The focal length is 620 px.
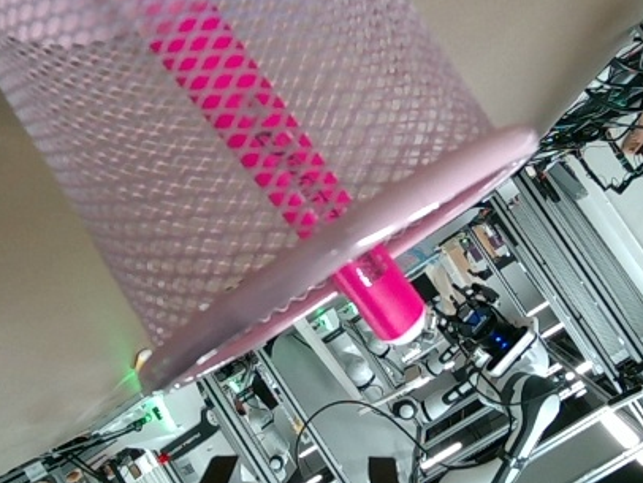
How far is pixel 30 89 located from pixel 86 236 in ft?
0.785

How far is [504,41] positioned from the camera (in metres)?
0.471

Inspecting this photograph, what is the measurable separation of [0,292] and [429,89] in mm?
296

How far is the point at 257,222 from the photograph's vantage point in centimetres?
9.6

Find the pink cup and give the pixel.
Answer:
(86,64)

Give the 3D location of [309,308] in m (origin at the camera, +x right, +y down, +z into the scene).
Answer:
(-0.003, 0.019, 0.174)

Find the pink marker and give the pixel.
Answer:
[233,105]

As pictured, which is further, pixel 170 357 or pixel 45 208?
pixel 45 208

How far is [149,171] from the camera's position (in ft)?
0.324

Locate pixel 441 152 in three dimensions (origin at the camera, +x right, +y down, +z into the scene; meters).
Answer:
(0.020, -0.015, 0.101)

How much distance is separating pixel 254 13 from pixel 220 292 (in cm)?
4.5

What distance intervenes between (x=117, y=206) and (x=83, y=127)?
1.4 cm

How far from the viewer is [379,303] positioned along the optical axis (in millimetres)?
124

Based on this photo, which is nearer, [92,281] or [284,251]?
[284,251]

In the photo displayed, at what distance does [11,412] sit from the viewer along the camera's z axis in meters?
0.701

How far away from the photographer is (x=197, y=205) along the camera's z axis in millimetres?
97

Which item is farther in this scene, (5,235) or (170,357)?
(5,235)

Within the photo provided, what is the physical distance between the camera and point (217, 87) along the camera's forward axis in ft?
0.321

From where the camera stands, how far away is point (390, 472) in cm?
14.9
